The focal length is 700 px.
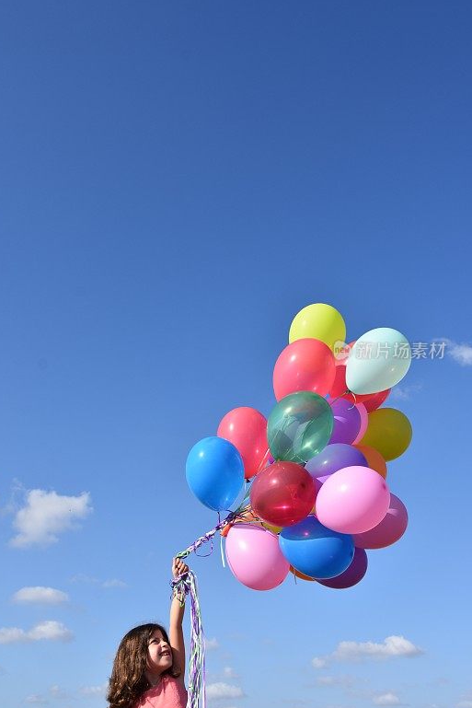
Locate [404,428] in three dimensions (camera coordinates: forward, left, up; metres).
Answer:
(5.47, -1.30, -0.58)

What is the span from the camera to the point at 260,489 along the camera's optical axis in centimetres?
454

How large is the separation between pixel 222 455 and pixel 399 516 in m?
1.36

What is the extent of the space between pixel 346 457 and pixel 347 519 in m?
0.52

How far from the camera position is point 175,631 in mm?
4008

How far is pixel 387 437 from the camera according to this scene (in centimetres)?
542

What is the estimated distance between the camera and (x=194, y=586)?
4.23m

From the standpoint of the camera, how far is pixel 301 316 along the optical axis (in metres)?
5.45

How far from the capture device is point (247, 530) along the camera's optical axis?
4808mm

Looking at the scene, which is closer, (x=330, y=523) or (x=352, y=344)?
(x=330, y=523)

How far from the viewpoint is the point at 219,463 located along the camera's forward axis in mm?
4836

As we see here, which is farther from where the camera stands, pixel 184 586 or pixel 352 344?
pixel 352 344

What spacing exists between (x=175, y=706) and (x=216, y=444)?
1.71 m

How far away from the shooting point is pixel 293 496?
4.43 meters

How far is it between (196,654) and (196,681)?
0.56 ft

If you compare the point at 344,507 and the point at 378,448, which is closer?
the point at 344,507

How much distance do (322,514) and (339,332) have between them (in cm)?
154

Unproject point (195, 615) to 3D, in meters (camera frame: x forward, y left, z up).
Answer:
(4.26, 0.24, -1.58)

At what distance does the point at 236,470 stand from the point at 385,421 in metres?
1.31

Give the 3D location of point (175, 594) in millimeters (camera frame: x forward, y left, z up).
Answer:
(4167, 359, -1418)

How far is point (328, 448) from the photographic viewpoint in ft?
16.0
